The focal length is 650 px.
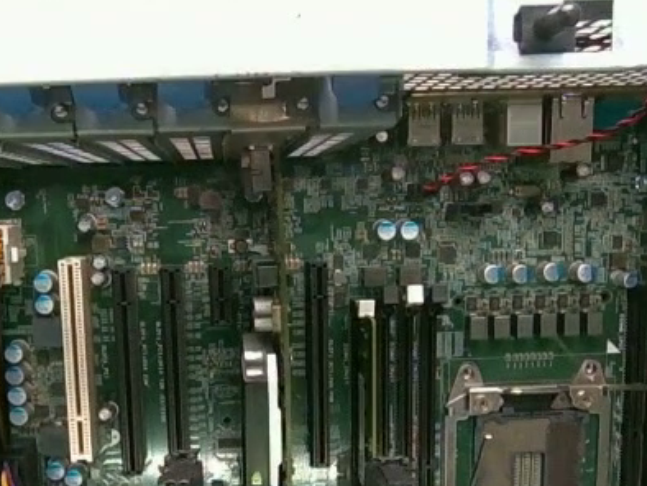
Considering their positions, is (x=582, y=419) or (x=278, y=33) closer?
(x=278, y=33)

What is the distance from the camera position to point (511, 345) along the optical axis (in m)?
0.295

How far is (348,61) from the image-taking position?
0.127 m

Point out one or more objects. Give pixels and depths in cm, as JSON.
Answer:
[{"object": "CPU socket", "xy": [527, 457], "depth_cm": 29.8}, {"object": "gpu", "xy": [261, 457], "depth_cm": 21.7}, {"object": "green motherboard", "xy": [511, 256], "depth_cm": 29.4}]

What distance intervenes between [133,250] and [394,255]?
112mm

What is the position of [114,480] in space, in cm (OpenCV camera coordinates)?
(-9.2, 10.5, 27.1)

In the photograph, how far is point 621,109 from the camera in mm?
287

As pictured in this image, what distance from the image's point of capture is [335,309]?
283 mm

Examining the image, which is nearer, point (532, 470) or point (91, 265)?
point (91, 265)

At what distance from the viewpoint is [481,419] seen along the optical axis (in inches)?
11.54

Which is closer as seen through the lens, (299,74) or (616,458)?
(299,74)

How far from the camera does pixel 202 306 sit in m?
0.274

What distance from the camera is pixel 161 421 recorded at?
27.3cm

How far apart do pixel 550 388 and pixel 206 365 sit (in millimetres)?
151

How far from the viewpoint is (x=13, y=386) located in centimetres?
25.9

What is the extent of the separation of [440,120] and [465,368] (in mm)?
108

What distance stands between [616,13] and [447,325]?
175mm

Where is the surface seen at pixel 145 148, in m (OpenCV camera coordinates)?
(-0.056, -0.030, 0.201)
